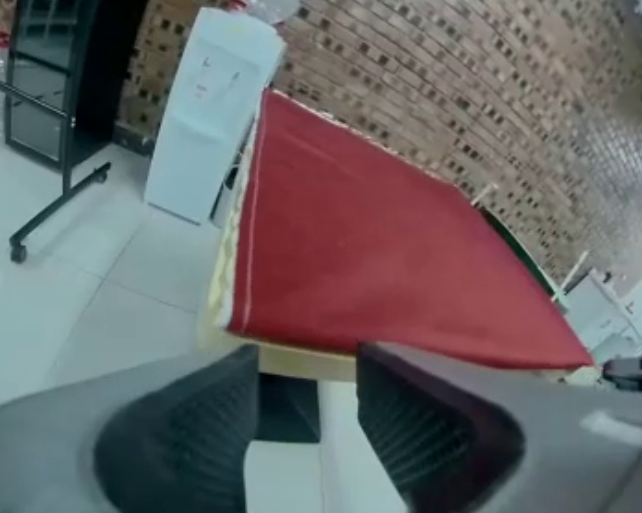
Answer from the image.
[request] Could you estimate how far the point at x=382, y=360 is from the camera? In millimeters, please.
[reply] about 90 mm
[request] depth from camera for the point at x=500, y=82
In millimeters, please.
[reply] about 1156 mm
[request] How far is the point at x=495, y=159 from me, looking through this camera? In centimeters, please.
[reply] about 147.1 cm
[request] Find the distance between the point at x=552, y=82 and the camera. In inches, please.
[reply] about 44.8 in
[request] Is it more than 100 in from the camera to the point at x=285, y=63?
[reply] no
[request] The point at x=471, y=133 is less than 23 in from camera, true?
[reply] no
